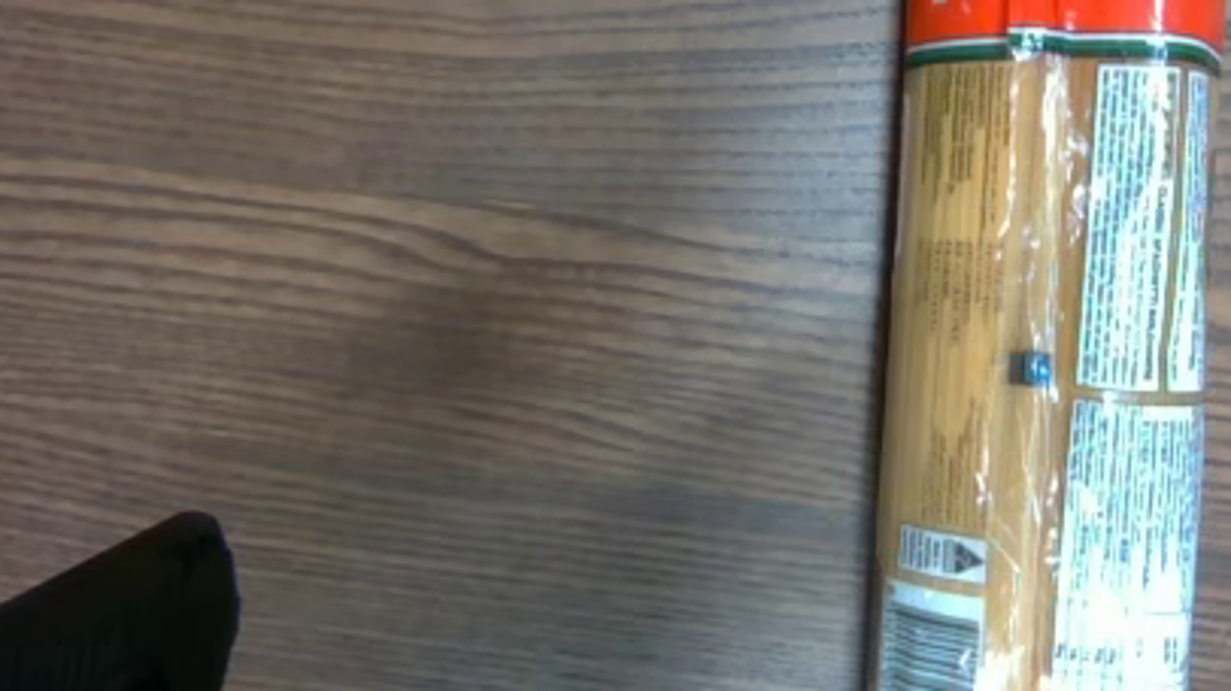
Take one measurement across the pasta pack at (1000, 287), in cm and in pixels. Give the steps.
True size ~ 7.3 cm
Endpoints: (889, 282), (1204, 297)
Size in pixels = sqrt((1204 - 889)**2 + (297 - 282)**2) = 315 px
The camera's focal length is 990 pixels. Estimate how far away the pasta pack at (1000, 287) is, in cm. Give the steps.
Distance from the camera = focal length * true size / size in pixels = 990 * 7.3 / 315 = 22.9 cm
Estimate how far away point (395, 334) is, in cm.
27.2
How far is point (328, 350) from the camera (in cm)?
27.2
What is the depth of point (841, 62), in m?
0.27
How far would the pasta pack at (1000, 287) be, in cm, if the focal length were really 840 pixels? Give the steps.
Distance from the camera = focal length * true size / size in pixels = 840 * 7.3 / 315 = 19.5 cm
